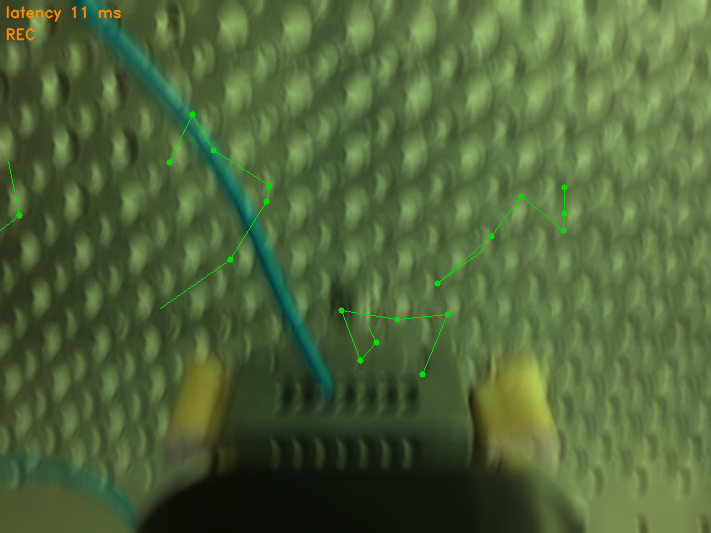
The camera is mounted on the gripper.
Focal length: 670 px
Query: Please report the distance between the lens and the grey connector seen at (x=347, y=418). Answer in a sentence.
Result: The camera's distance to the grey connector seen at (x=347, y=418) comes out to 11.8cm.
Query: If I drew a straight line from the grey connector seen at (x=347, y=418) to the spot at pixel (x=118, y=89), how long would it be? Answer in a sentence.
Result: The vector from the grey connector seen at (x=347, y=418) to the spot at pixel (x=118, y=89) has a length of 15.8cm.
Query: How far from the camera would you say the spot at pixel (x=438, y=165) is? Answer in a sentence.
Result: The spot at pixel (x=438, y=165) appears at a camera distance of 23.6cm.
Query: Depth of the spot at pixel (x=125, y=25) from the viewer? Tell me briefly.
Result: The scene depth at the spot at pixel (x=125, y=25) is 21.5cm.
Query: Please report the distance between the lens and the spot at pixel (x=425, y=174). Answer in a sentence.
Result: The spot at pixel (x=425, y=174) appears at a camera distance of 23.7cm.
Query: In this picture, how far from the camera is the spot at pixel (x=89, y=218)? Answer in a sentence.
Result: From the viewpoint of this photo, the spot at pixel (x=89, y=218) is 24.4cm away.
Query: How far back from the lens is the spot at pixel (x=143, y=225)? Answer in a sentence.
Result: The spot at pixel (x=143, y=225) lies at roughly 24.6cm from the camera.
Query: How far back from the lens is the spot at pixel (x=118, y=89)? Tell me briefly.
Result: The spot at pixel (x=118, y=89) is at a depth of 22.5cm.
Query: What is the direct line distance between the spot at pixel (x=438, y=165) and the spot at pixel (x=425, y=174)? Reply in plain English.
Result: Straight-line distance, the spot at pixel (x=438, y=165) to the spot at pixel (x=425, y=174): 0.6cm.
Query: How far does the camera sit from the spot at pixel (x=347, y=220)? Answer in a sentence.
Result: Relative to the camera, the spot at pixel (x=347, y=220) sits at a depth of 24.5cm.
